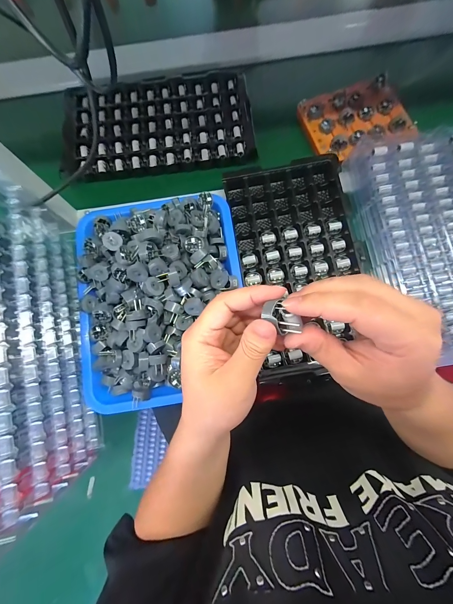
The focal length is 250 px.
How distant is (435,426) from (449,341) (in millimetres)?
198

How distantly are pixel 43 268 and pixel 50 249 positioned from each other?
0.175 feet

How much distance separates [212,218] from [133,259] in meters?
0.143

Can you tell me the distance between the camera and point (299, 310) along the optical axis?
0.175 meters

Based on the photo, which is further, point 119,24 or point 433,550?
point 119,24

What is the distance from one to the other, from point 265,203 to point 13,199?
1.200ft

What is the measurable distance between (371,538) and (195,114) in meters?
0.664

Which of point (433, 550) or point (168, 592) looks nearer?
point (433, 550)

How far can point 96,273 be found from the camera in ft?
1.255

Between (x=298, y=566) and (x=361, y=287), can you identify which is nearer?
(x=361, y=287)

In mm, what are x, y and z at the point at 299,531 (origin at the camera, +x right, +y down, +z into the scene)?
(63, 199, 217)

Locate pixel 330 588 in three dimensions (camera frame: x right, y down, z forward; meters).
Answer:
(0.076, 0.210, 0.184)

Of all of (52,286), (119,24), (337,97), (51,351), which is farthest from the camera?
(119,24)

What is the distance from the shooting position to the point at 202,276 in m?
0.382

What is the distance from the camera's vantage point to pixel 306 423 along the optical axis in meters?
0.351

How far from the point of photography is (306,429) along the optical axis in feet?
1.136

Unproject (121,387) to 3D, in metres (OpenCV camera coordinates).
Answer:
(-0.158, 0.130, 0.380)

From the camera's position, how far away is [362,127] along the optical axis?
483mm

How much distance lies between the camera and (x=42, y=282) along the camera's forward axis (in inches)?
13.12

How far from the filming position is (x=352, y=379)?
186 millimetres

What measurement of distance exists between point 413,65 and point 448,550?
1.748 m

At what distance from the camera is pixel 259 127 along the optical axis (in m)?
1.799

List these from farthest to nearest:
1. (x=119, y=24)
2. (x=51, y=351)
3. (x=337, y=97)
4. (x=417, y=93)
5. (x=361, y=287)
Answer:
(x=417, y=93) → (x=119, y=24) → (x=337, y=97) → (x=51, y=351) → (x=361, y=287)
